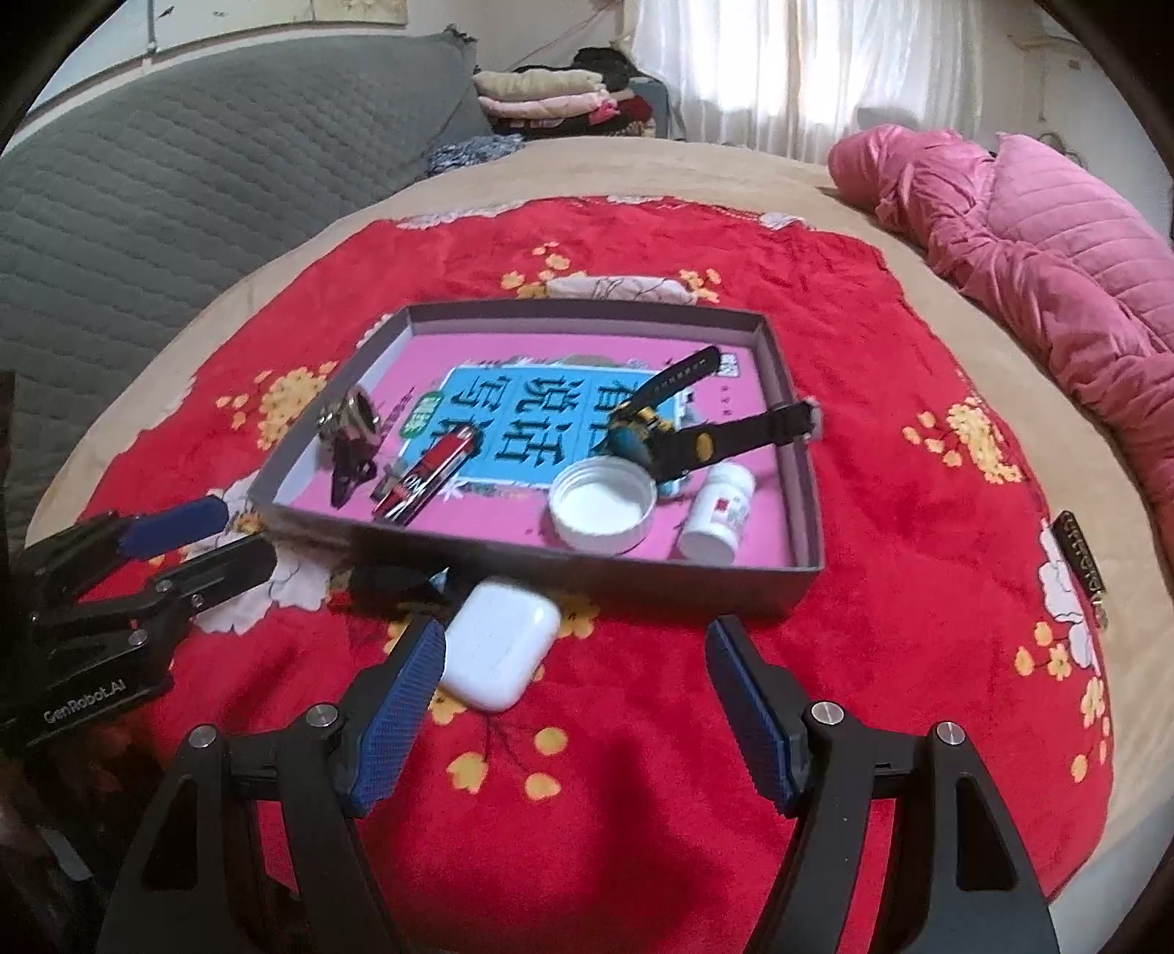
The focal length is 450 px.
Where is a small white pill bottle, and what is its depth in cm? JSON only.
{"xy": [711, 534], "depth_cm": 18.4}
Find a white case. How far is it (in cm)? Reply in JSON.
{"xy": [503, 630], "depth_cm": 18.4}
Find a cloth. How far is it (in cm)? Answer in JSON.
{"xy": [588, 787], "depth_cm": 15.0}
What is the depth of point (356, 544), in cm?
21.4
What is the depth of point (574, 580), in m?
0.195
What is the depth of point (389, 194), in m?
0.949
